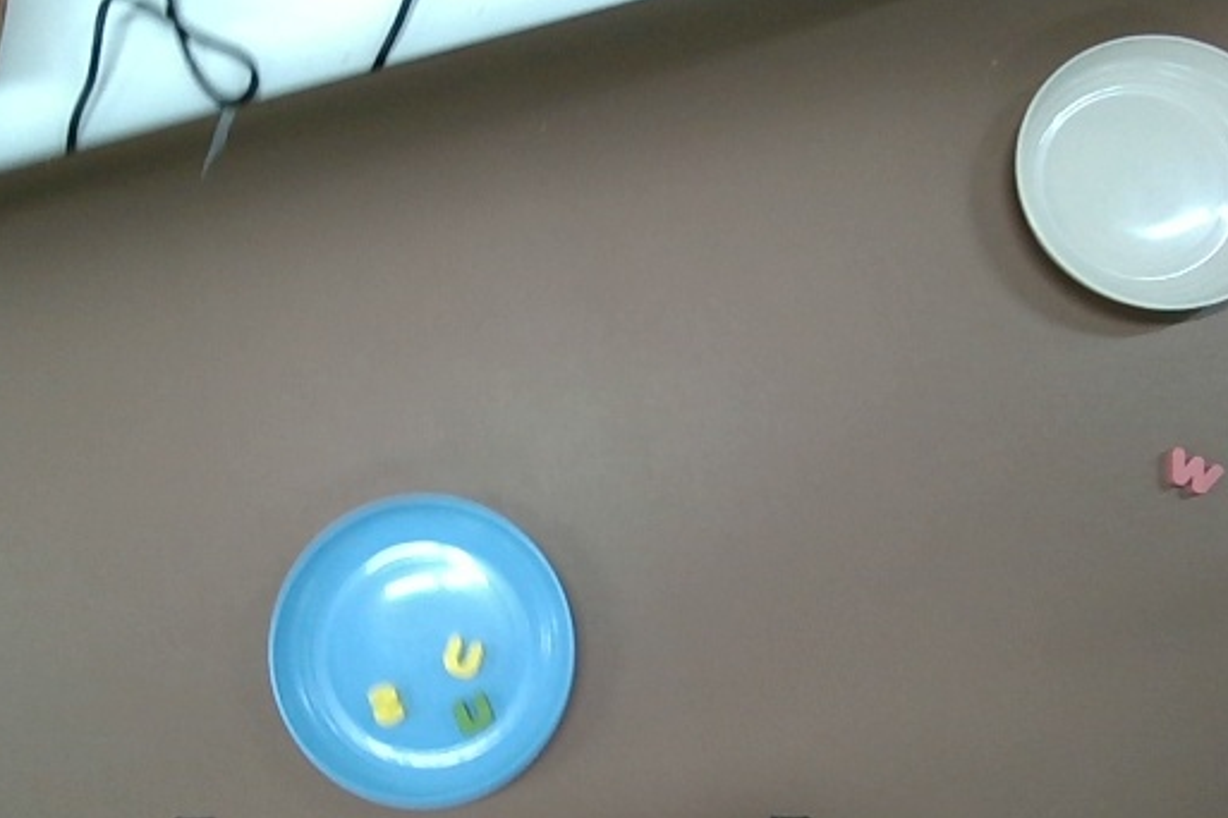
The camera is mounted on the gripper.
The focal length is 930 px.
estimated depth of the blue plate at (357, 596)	24.4 inches
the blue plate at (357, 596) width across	7.8 inches
